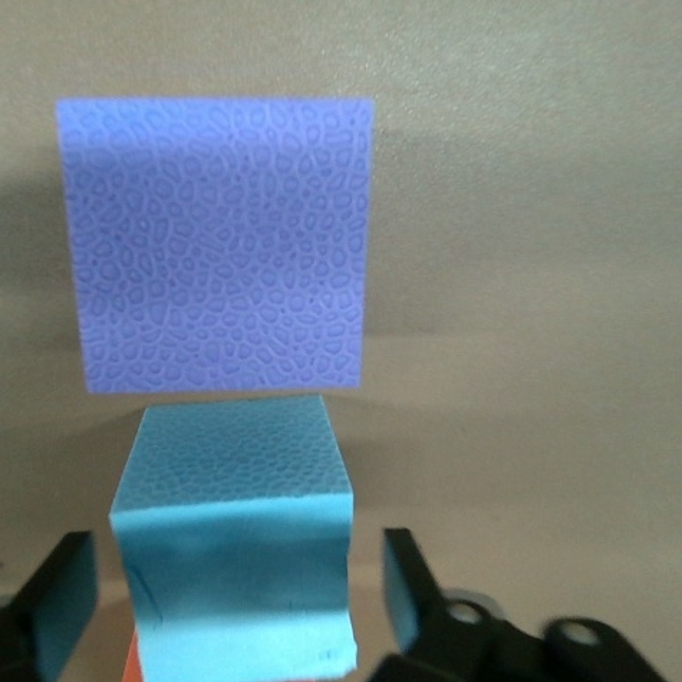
> Along the viewing direction, how far away is the blue block located at x=233, y=508? A rough figure will do.
about 129 millimeters
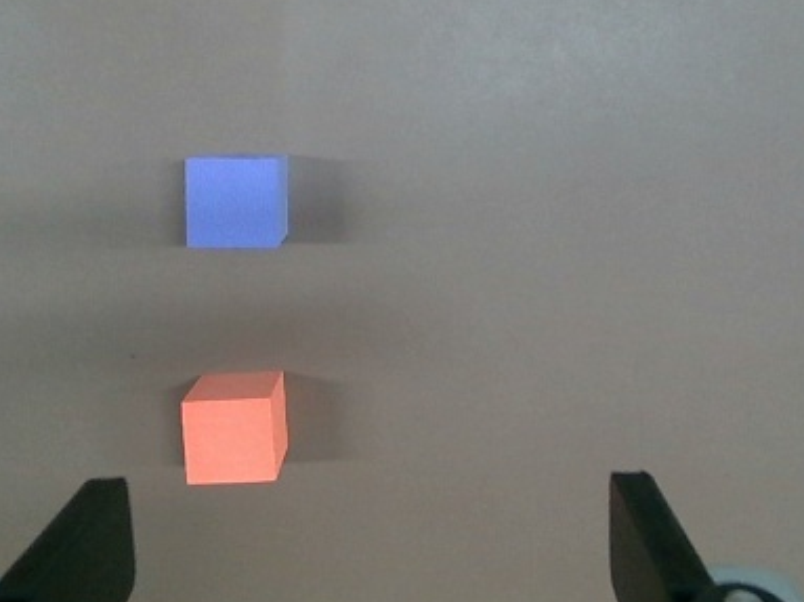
> Along the viewing direction, how far away is the blue block? A rough figure will do.
about 531 millimeters
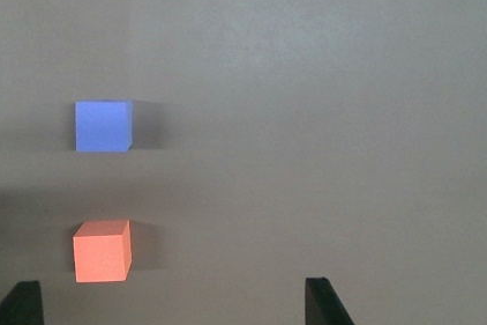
> Along the viewing direction, how far away is the blue block located at x=102, y=122? A rough figure will do.
about 528 millimeters
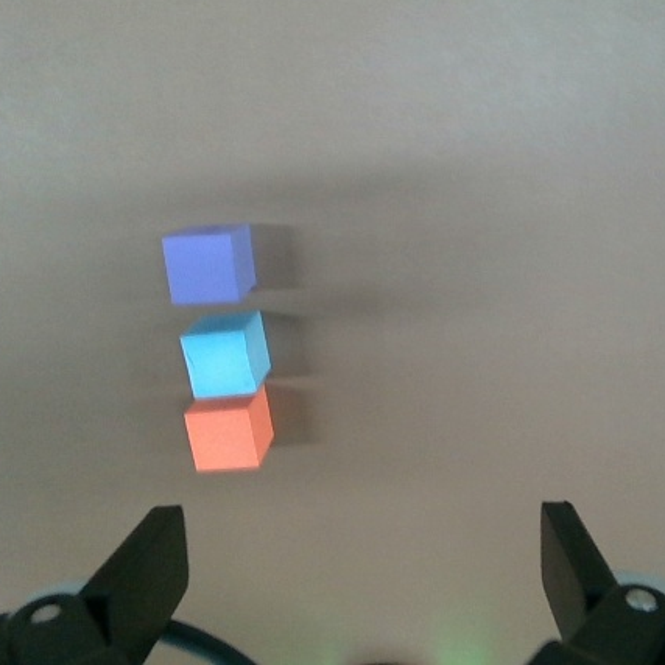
> Along the viewing direction, how far away is the blue block located at x=225, y=346? A rough figure will do.
about 537 millimeters
